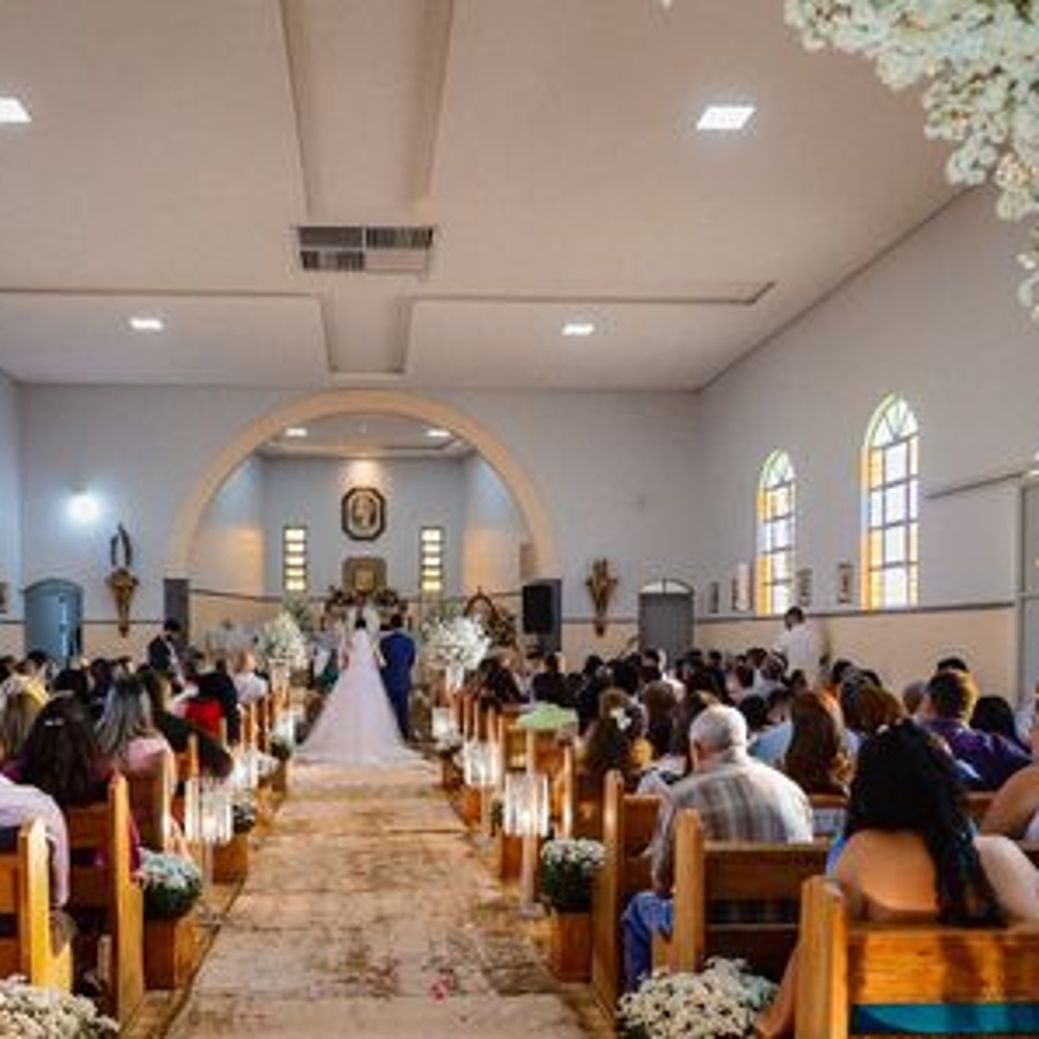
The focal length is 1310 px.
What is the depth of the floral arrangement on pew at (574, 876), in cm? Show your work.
Opposite edges: (570, 838), (570, 914)
True span ≈ 31.7 cm
Span in pixels = 914 - 838 = 76 px
Depth = focal length · true span / span in pixels = 1310 · 31.7 / 76 = 546.4 cm
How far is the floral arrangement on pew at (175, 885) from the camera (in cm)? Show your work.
Opposite edges: (169, 852), (169, 919)
True span ≈ 27.5 cm
Span in pixels = 919 - 852 = 67 px
Depth = focal length · true span / span in pixels = 1310 · 27.5 / 67 = 537.7 cm
